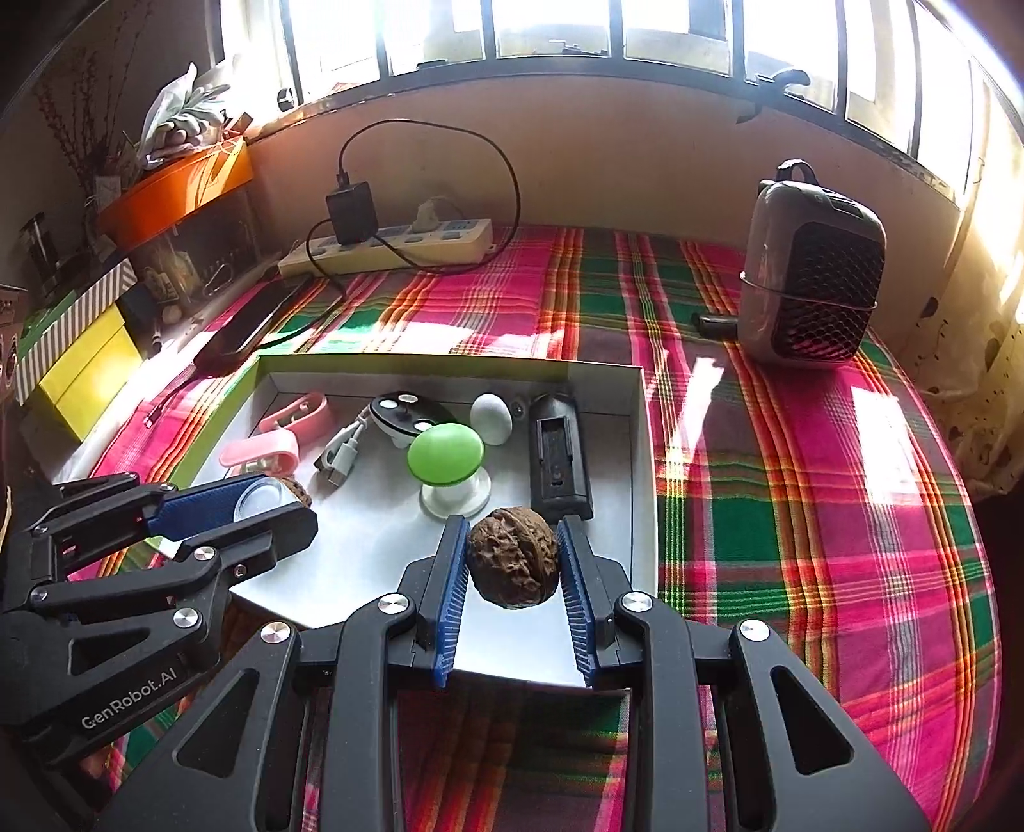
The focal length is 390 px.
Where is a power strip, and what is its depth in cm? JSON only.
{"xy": [460, 240], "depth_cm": 35.1}
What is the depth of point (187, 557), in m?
0.08
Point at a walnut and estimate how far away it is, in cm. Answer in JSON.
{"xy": [513, 550], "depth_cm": 10.2}
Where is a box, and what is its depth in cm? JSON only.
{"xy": [375, 527], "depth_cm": 17.6}
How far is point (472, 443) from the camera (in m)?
0.17
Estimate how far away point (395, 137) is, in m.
0.38
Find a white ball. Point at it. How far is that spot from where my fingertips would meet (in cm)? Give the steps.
Where the fingertips would meet: at (512, 537), depth: about 12.9 cm
White ball: at (488, 414), depth: about 19.0 cm
Forward = object depth - fingertip depth = 19.0 - 12.9 = 6.1 cm
Right of the fingertips: about -1.1 cm
Down from the fingertips: about -4.4 cm
Straight-line distance = sqrt(forward^2 + right^2 + down^2) = sqrt(6.1^2 + (-1.1)^2 + (-4.4)^2) = 7.6 cm
